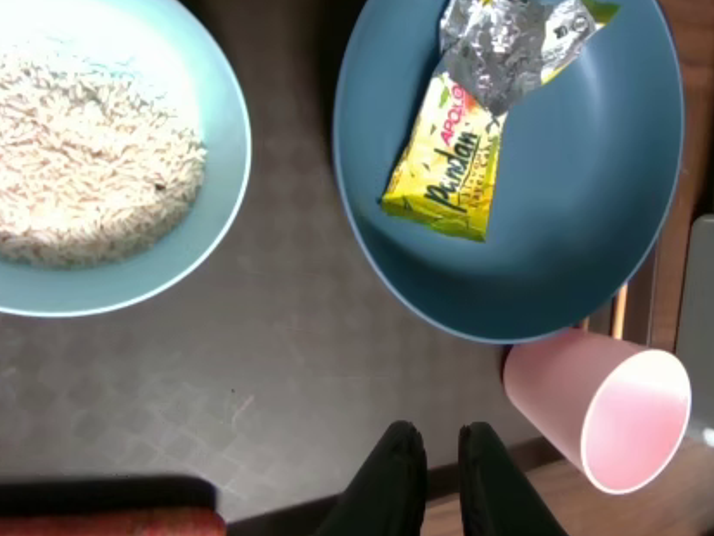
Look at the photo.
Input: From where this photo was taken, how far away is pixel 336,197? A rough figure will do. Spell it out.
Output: Two hundred eighty millimetres.
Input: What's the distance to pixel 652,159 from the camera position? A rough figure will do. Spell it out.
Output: Two hundred ninety-three millimetres.
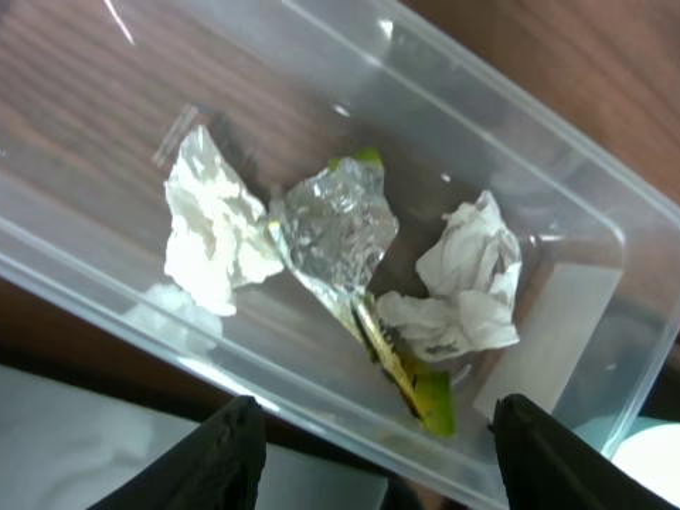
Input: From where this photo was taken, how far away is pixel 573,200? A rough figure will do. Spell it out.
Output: One hundred ninety-three millimetres.
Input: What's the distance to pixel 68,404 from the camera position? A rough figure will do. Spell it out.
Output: Two hundred twenty-seven millimetres.
